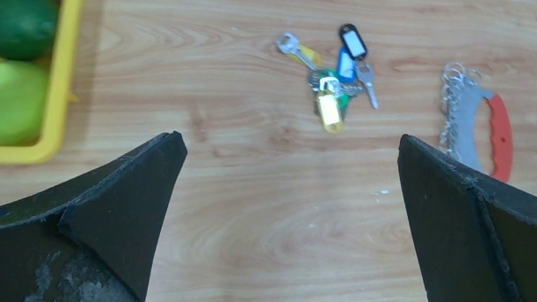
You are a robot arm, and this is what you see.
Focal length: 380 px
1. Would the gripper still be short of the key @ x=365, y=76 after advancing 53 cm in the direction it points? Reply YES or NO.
NO
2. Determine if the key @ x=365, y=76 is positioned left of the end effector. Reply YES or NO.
NO
